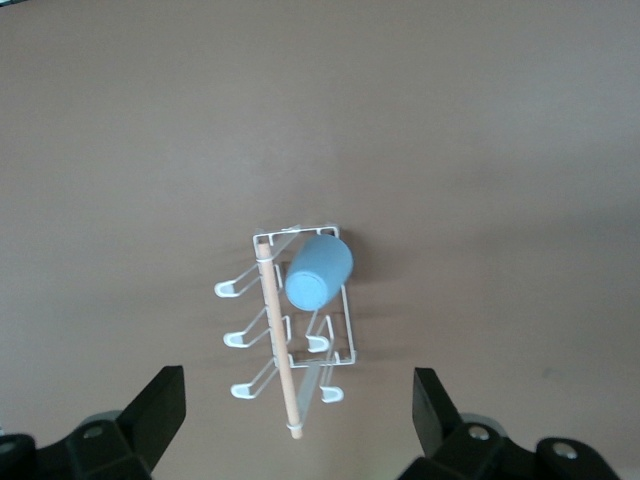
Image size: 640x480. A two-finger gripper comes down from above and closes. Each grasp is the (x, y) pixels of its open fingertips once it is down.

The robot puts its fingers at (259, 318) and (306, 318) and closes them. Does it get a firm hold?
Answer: Yes

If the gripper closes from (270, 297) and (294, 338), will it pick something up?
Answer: No

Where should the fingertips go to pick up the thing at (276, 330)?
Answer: [[270, 340], [301, 334]]

